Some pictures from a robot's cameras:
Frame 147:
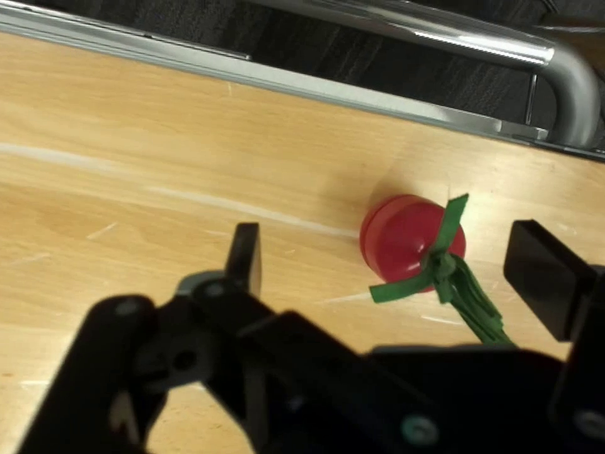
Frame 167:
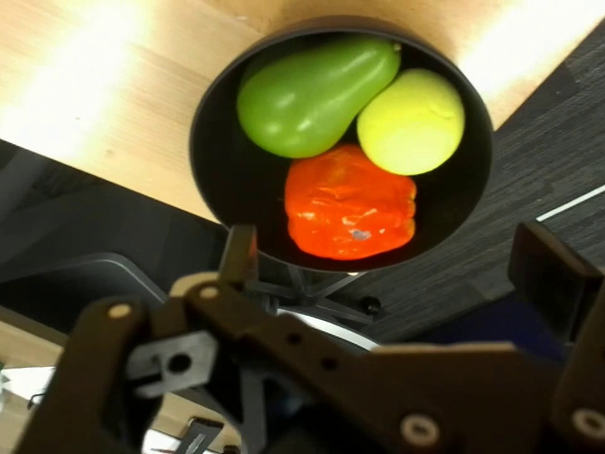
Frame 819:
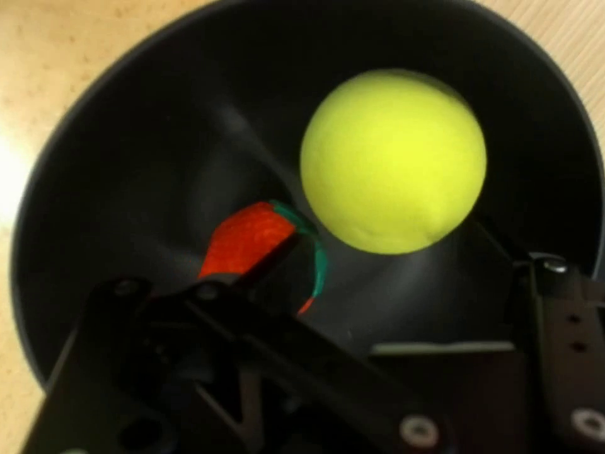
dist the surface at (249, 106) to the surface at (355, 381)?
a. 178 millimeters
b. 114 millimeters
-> b.
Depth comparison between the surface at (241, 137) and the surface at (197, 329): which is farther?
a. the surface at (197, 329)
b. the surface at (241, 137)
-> b.
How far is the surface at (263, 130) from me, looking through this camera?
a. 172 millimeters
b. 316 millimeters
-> a.
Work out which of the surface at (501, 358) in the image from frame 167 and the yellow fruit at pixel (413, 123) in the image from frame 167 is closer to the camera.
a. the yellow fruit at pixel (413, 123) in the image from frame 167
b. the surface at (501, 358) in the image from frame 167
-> b.
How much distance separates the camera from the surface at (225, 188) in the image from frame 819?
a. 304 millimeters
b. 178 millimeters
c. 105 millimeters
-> b.
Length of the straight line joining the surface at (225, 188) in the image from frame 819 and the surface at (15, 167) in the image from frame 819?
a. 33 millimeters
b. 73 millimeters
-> b.
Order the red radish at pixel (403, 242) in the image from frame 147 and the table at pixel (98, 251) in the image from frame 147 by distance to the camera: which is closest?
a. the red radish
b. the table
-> a.
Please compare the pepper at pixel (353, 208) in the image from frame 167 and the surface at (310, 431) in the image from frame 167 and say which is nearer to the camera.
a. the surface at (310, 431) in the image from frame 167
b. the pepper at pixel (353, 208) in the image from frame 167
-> a.
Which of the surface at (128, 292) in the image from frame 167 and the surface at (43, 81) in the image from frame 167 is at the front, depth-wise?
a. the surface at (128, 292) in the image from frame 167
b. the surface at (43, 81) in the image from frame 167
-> b.
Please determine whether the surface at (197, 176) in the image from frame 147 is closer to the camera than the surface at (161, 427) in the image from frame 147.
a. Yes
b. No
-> a.
